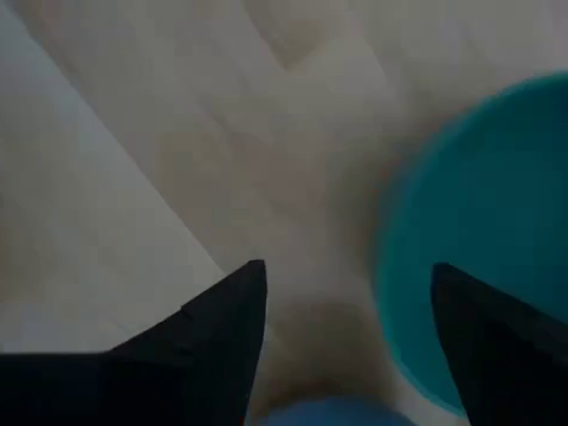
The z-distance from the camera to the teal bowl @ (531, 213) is 20.4 cm.
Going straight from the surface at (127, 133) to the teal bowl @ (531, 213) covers 21.7 cm.
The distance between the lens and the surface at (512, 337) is 6.4 cm.
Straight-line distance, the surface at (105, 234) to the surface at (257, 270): 13.2 cm.
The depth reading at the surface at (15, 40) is 17.9 cm.
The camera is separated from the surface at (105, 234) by 20.3 cm.
